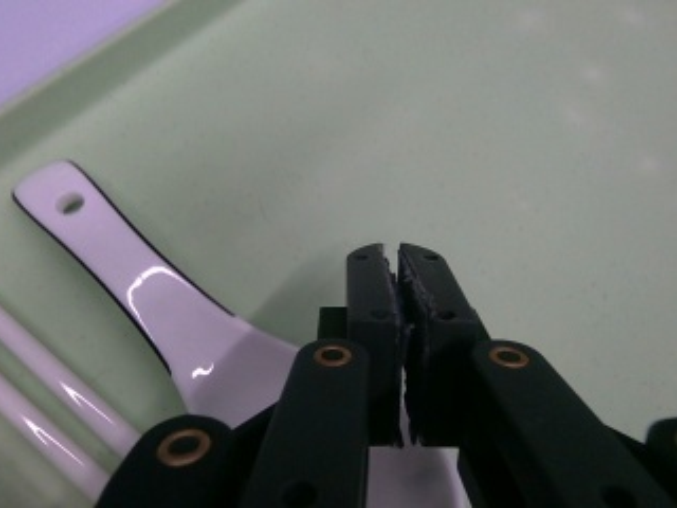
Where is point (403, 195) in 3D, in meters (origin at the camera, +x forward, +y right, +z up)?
(0.145, 0.021, 0.018)

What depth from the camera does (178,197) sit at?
0.443ft

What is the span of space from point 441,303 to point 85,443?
88mm

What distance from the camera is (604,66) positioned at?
18.1cm

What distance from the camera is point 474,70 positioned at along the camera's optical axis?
171mm

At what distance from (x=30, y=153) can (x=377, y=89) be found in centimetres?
10.9

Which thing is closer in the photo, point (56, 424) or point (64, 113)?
point (56, 424)

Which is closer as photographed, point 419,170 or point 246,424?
point 246,424

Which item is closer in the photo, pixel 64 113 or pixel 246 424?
pixel 246 424

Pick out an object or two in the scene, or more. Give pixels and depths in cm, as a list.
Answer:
- white ceramic spoon [147, 295]: 11.6 cm

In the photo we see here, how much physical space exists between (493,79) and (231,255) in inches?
4.62

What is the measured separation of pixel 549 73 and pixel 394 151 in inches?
3.03

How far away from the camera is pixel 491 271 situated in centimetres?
13.9

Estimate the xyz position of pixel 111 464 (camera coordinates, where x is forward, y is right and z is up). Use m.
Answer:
(0.106, -0.052, -0.048)

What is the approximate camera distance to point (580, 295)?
13.9cm

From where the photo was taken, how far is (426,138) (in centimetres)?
15.5

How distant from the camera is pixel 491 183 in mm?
151

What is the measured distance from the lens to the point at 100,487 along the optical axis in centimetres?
10.2
